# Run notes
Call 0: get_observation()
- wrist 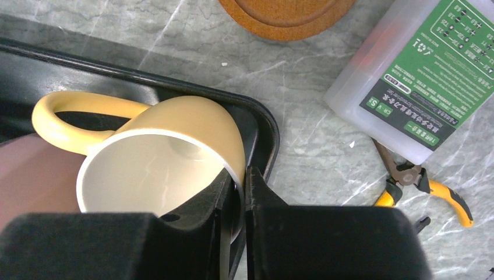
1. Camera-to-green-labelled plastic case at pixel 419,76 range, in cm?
16.2 cm
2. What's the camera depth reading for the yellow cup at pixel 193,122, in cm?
12.2 cm
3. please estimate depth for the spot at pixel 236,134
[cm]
15.2 cm
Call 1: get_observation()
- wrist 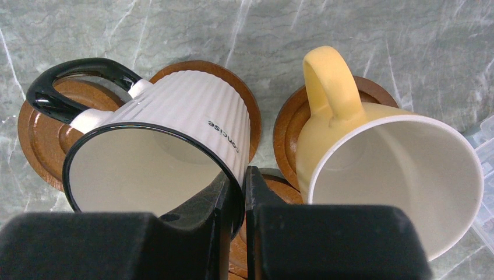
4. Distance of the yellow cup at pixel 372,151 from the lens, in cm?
19.6 cm
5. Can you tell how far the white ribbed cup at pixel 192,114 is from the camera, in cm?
11.4 cm
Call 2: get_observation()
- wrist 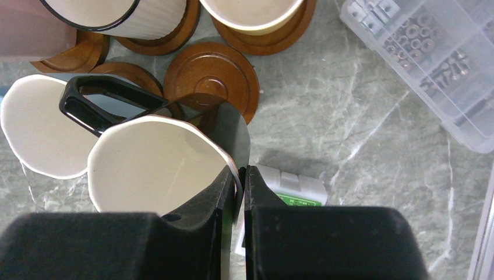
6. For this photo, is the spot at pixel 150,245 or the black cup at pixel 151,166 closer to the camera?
the spot at pixel 150,245
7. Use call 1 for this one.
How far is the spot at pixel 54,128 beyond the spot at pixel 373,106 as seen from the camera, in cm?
9.6 cm
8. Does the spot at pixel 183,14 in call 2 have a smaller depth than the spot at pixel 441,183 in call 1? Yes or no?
no
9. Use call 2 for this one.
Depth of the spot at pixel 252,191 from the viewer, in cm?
9.7 cm
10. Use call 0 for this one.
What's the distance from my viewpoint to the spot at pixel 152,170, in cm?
16.9 cm
